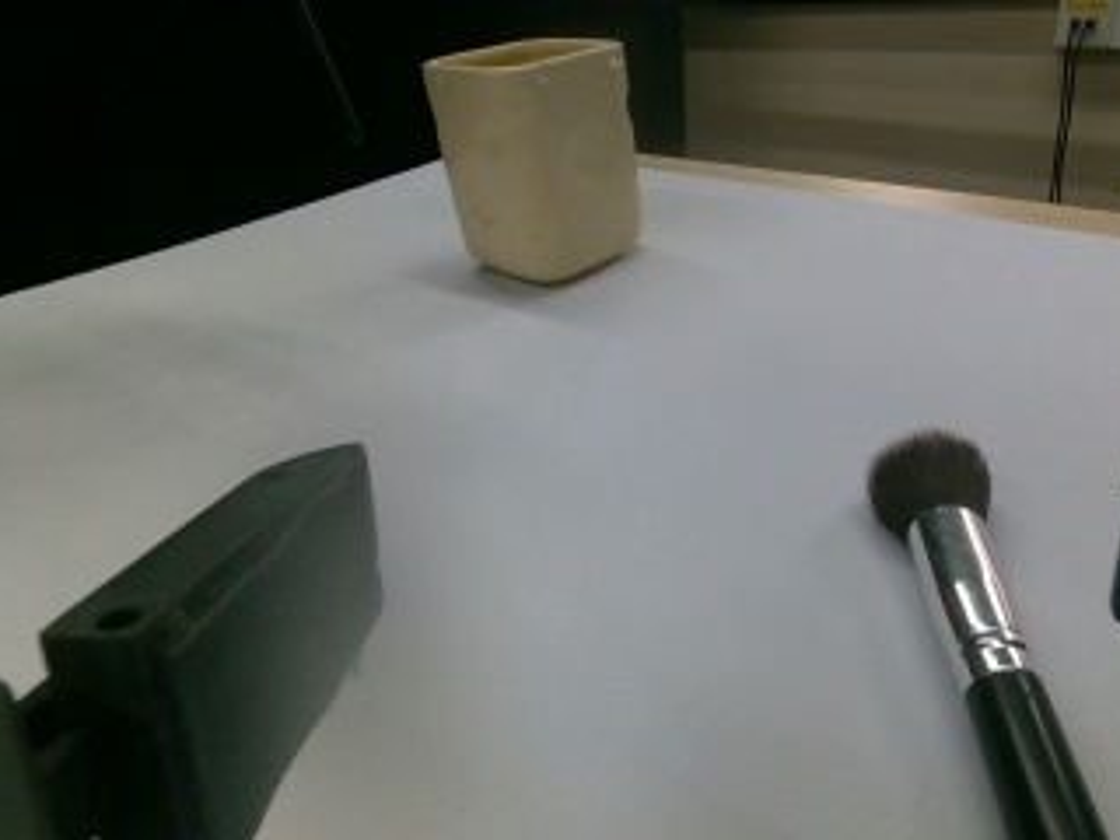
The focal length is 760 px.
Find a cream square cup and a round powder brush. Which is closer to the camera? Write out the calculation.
Cream square cup: pixel (537, 159), depth ≈ 36.3 cm
Round powder brush: pixel (971, 607), depth ≈ 17.6 cm
Depths: 17.6 < 36.3
Answer: round powder brush
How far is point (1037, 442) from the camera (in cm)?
25.0
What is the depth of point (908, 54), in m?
1.40
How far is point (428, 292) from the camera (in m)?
0.41
